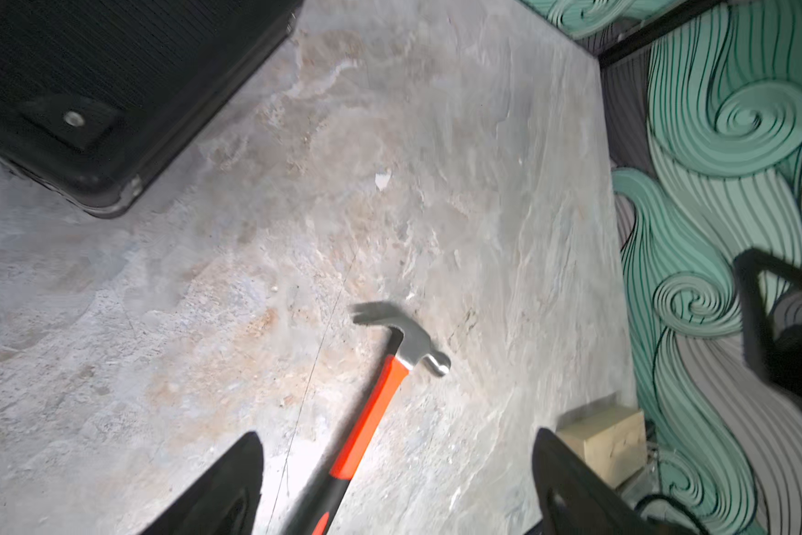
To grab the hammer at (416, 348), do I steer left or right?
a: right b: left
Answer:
a
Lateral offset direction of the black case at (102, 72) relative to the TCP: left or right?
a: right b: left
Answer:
b
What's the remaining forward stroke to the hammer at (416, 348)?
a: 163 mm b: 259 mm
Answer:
a
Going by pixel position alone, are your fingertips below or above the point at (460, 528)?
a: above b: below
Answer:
a
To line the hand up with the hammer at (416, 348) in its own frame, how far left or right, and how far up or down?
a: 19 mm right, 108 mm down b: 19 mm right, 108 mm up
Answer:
a
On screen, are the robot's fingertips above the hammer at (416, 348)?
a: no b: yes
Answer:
a
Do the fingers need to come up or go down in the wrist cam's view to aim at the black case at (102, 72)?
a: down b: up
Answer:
b
